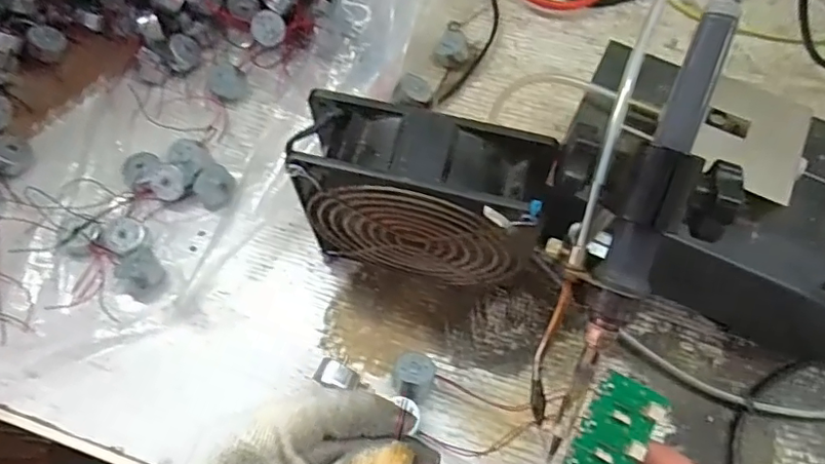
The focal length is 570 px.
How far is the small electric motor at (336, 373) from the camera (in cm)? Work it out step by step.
Endpoints: (318, 366), (357, 386)
Real size ≈ 2.5 cm
Size in the image = √((357 - 318)² + (386 - 366)²) = 44 px
Distance from the camera = focal length × real size / size in the image = 570 × 2.5 / 44 = 32.4 cm
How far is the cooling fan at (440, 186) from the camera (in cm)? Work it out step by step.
Endpoints: (286, 162), (544, 223)
Real size ≈ 14.3 cm
Size in the image = √((544 - 286)² + (223 - 162)²) = 265 px
Distance from the camera = focal length × real size / size in the image = 570 × 14.3 / 265 = 30.8 cm
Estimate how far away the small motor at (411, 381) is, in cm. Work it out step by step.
Endpoints: (423, 354), (402, 396)
Real size ≈ 2.7 cm
Size in the image = √((423 - 402)² + (396 - 354)²) = 47 px
Distance from the camera = focal length × real size / size in the image = 570 × 2.7 / 47 = 32.7 cm
